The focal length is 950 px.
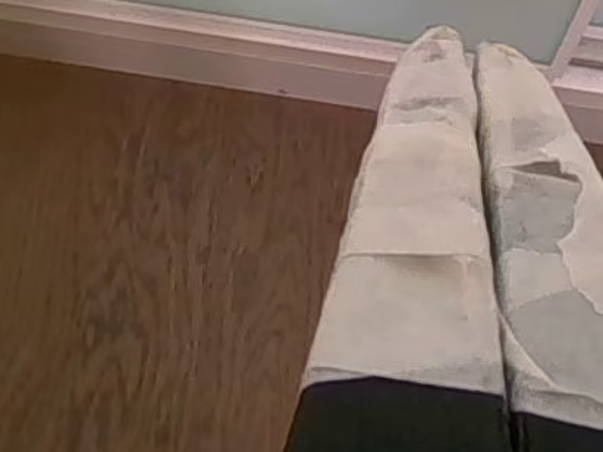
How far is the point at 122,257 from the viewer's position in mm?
712

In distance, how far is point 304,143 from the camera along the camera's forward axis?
2.428 feet

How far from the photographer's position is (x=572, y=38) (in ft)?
2.05

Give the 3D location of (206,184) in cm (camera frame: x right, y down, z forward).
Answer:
(-7.1, -3.3, 72.9)

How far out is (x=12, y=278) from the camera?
70.7cm

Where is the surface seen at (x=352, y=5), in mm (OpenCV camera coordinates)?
(36, -153, 644)

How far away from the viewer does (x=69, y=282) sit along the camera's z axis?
705mm

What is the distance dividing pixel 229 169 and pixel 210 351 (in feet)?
0.46

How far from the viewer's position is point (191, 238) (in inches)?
28.18

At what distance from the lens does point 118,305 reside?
69.9cm

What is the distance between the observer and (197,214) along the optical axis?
0.72m

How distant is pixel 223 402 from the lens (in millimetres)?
679

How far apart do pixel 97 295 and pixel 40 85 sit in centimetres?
17.9

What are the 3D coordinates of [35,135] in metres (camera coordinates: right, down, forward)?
(-0.203, -0.071, 0.742)
